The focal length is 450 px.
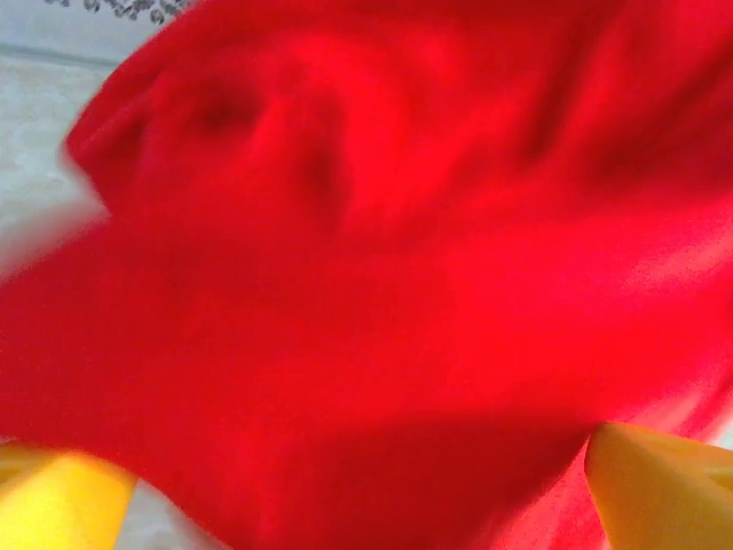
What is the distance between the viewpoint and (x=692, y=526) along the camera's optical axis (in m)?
0.066

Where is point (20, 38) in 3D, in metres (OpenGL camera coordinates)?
(-0.338, 0.240, -0.445)

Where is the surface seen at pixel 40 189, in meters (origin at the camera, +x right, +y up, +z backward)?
(-0.248, 0.069, -0.347)

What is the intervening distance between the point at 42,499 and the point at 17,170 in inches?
14.91

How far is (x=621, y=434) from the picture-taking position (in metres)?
0.084

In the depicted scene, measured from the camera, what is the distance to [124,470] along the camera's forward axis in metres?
0.089

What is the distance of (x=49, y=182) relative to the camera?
35.3cm

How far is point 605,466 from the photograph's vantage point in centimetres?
8.8

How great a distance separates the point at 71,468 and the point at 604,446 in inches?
3.84

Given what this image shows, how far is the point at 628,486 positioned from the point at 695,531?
1.6 cm

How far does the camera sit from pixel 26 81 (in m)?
0.410

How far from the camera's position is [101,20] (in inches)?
17.89

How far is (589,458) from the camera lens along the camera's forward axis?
9.4 cm

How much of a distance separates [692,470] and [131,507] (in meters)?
0.267
